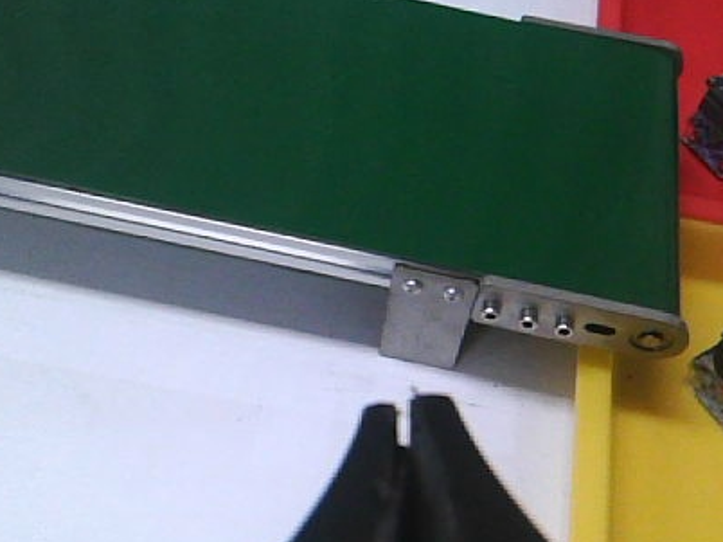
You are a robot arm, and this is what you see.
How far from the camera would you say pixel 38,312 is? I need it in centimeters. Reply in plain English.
Maybe 39.2 centimetres.
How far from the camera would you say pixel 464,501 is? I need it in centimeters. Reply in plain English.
Maybe 8.7 centimetres.
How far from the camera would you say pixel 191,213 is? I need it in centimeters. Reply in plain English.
Maybe 33.9 centimetres.
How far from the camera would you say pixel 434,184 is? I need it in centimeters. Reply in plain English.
Maybe 35.6 centimetres.
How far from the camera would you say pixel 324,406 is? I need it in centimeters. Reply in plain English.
Maybe 37.7 centimetres.
